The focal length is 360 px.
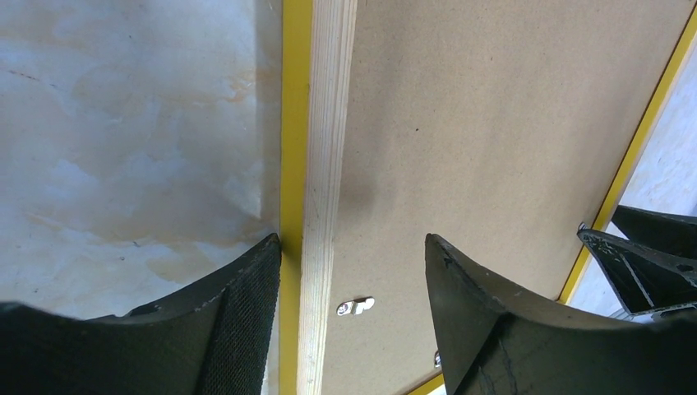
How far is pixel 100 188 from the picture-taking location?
0.351 feet

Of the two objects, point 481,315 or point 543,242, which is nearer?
point 481,315

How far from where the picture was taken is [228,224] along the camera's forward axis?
13.6 centimetres

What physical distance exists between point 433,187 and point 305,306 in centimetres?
8.8

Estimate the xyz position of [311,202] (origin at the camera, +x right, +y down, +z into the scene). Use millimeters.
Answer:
(-17, 2, 143)

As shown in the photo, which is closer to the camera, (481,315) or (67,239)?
(481,315)

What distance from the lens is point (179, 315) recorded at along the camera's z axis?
6.8 centimetres

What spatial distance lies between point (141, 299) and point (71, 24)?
0.091 m

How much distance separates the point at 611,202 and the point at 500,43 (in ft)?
0.857

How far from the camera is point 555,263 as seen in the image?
13.75 inches

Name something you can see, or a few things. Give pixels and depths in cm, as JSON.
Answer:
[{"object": "board", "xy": [493, 124], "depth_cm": 19.4}]

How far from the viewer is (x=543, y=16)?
7.04 inches

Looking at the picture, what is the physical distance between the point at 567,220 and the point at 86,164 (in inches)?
13.62

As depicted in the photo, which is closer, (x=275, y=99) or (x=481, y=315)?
(x=481, y=315)

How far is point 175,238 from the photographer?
12.7 cm

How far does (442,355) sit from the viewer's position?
11.9 cm

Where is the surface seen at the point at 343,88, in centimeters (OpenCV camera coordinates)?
(-0.4, -4.1, 13.4)

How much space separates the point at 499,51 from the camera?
17.2 centimetres
